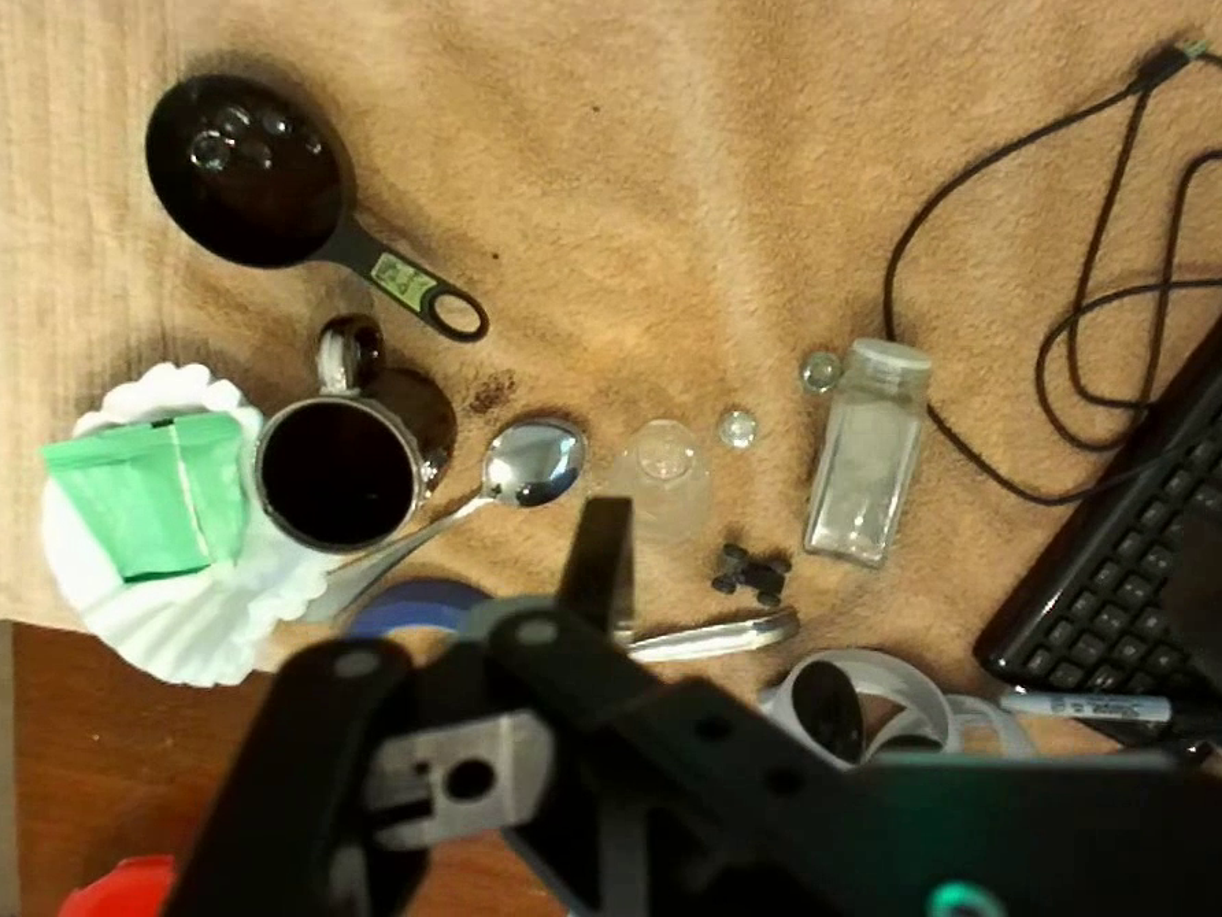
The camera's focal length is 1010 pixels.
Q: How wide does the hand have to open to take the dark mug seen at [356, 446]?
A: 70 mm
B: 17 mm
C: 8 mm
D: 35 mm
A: A
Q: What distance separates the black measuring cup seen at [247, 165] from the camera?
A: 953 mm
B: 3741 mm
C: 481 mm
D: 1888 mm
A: C
